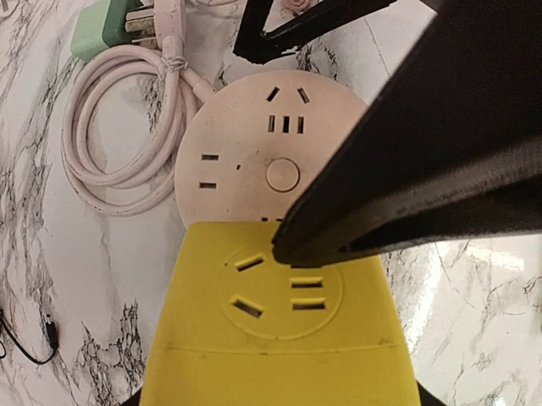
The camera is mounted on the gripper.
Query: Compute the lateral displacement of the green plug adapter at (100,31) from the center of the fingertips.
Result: Close to 0.114 metres to the left.
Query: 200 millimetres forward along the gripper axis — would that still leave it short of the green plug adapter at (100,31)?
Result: No
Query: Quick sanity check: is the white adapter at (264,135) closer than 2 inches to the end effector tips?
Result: No
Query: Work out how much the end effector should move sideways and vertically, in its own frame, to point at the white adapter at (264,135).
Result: Move the gripper 0.006 metres to the left and 0.065 metres up.
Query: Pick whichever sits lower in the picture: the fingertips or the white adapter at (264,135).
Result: In the picture, the fingertips appear lower than the white adapter at (264,135).
